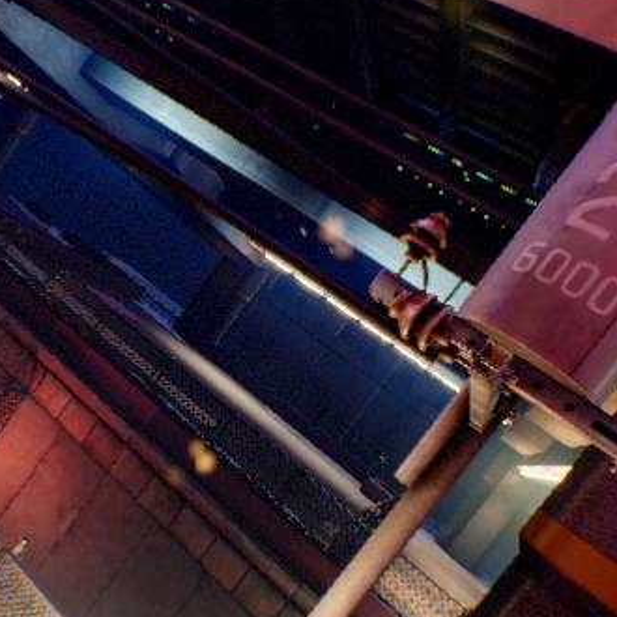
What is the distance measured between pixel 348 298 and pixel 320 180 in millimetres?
10943

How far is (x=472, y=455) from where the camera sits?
377 centimetres

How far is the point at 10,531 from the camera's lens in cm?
1646

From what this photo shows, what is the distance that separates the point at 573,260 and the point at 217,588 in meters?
14.4

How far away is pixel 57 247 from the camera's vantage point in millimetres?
34077

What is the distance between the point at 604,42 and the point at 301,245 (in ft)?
74.3

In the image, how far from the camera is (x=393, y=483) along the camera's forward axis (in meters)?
45.6

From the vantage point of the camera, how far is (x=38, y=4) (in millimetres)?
15324

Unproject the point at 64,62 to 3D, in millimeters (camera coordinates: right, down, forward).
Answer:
(-8081, -7965, 19859)

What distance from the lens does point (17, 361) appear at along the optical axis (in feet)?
58.2

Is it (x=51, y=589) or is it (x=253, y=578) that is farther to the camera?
(x=51, y=589)

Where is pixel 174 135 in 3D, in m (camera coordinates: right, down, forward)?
(-4.37, -5.45, 19.49)

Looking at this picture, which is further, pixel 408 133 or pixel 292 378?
pixel 292 378

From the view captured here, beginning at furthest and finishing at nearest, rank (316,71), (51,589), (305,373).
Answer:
(305,373), (51,589), (316,71)

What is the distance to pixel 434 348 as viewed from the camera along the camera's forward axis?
1.87 meters

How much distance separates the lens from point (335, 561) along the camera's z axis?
566 inches

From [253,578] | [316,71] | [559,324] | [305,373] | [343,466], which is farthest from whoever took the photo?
[305,373]

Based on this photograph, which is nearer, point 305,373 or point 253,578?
point 253,578

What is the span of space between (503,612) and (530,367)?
13.4ft

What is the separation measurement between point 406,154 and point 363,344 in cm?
3935

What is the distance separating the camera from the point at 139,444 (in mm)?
15889

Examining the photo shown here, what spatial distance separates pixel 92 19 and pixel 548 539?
44.8 feet

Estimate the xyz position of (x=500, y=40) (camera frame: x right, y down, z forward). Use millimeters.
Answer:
(2362, -3316, 8110)
